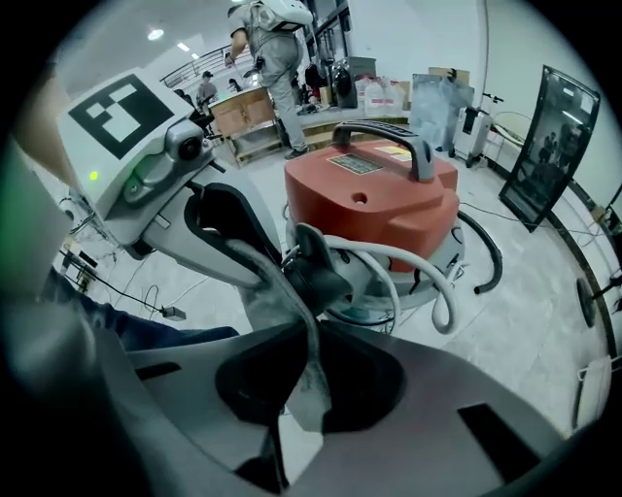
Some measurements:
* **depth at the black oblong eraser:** Can't see any black oblong eraser
* **more distant: the point at (286, 137) or the point at (328, 179):** The point at (286, 137)
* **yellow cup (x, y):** Not in view
* **pixel of the red vacuum:** (375, 198)
